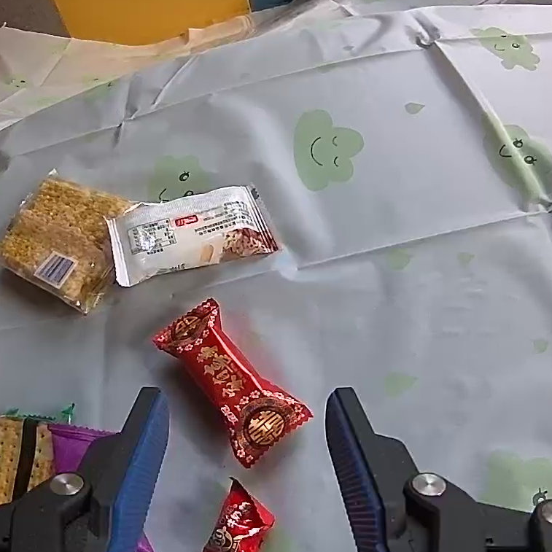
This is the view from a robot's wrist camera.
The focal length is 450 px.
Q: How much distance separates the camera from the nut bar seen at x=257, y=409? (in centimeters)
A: About 18.8 cm.
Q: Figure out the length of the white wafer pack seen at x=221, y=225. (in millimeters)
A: close to 89 mm
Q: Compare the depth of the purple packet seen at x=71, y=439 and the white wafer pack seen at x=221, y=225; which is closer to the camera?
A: The purple packet is in front.
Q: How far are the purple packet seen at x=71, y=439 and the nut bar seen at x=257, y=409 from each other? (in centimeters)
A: Approximately 9.1 cm.
